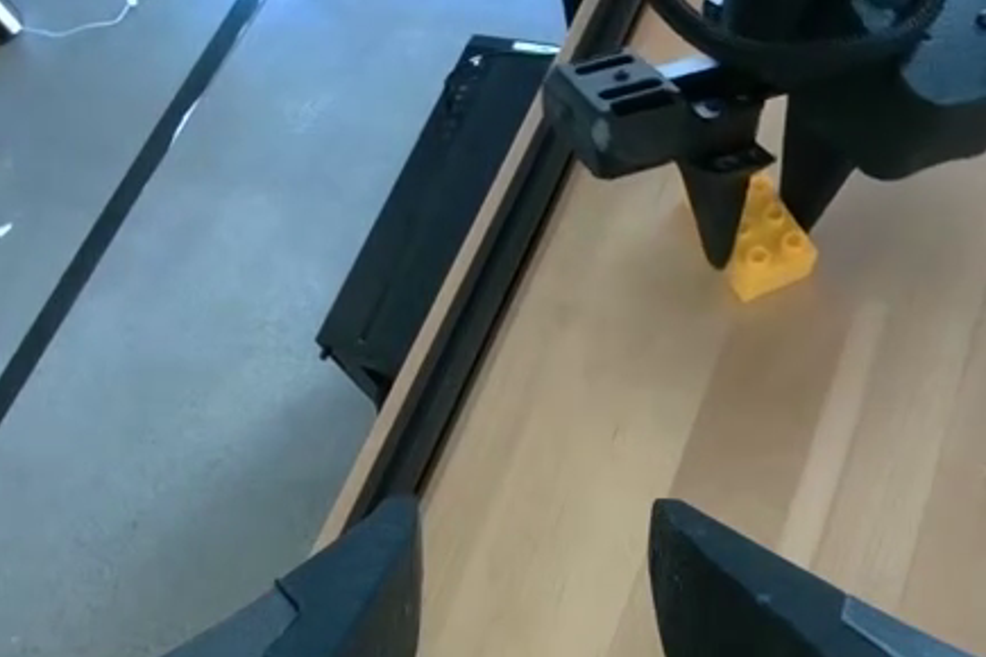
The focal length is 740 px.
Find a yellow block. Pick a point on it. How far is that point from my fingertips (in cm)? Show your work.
Where the fingertips would meet: at (538, 535), depth ≈ 11.0 cm
Yellow block: at (774, 254), depth ≈ 32.9 cm
Ahead = object depth − fingertip depth = 32.9 − 11.0 = 21.9 cm
Right of the fingertips ≈ 12.6 cm
Down from the fingertips ≈ -8.8 cm
Straight-line distance = √(ahead² + right² + down²) = √(21.9² + 12.6² + (-8.8)²) = 26.8 cm
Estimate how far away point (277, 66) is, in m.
1.68
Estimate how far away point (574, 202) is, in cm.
37.9
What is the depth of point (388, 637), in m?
0.08
